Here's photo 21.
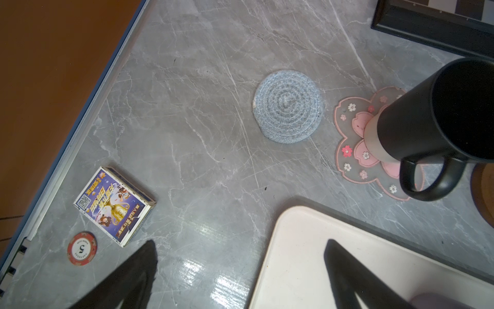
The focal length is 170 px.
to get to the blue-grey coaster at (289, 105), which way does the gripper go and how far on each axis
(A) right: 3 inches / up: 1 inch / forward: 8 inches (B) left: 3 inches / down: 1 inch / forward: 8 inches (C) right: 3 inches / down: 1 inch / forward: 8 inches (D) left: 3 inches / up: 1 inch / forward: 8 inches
A
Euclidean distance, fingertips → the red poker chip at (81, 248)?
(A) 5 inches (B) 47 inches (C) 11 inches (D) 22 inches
C
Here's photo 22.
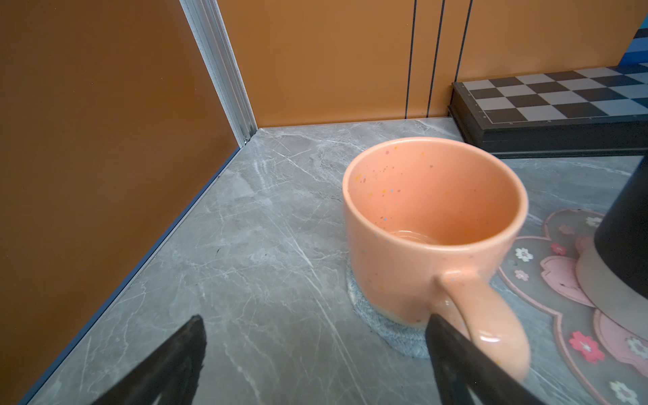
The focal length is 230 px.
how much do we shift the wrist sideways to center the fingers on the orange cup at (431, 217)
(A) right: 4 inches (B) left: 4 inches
A
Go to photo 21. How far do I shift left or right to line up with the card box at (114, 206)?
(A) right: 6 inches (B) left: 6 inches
B
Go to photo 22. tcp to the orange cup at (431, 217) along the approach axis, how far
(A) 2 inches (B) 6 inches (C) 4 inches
C
